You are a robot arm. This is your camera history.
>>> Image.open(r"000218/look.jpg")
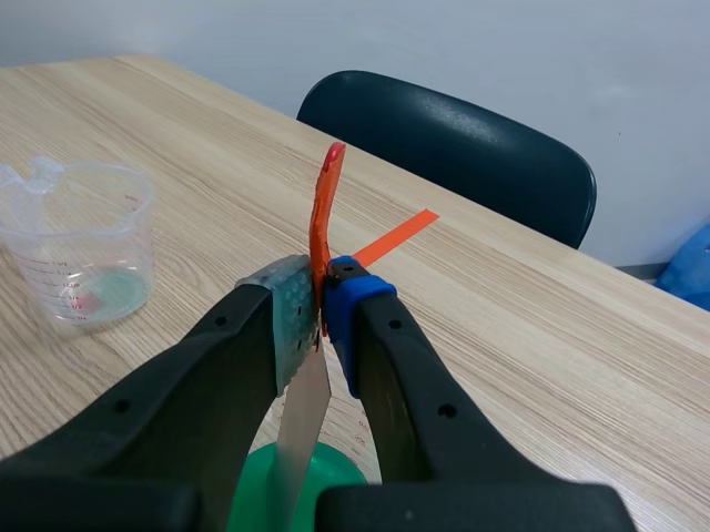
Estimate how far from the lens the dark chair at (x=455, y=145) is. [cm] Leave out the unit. 56.7
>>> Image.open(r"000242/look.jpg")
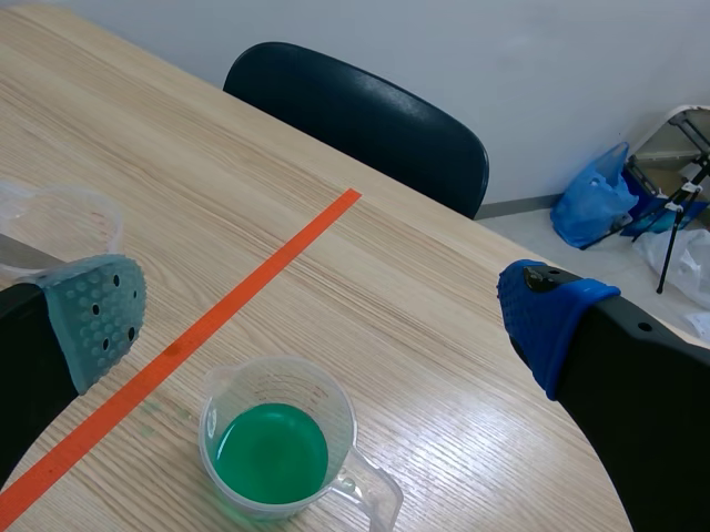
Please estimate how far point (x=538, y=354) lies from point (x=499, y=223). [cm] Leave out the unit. 180.9
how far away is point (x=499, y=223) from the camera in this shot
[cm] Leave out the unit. 181.6
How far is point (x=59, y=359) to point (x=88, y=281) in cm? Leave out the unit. 1.6
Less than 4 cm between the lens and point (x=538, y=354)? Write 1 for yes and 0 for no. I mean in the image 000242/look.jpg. 0
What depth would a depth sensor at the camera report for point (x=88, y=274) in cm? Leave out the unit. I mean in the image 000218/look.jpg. 27.1
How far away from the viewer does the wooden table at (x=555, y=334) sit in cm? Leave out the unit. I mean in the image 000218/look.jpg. 36.0
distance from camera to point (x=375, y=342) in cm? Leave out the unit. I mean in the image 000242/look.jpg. 42.0
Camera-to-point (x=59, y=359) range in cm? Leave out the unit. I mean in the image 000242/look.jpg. 8.5
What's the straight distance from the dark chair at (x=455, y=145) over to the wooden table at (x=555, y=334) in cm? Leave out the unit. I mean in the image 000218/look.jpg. 30.0
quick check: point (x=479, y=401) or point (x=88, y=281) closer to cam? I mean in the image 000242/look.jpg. point (x=88, y=281)
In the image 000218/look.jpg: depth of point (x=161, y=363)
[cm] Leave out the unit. 7.3
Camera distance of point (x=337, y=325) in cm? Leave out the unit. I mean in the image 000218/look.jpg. 11.3
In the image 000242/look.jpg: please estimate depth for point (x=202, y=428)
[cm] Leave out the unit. 25.0
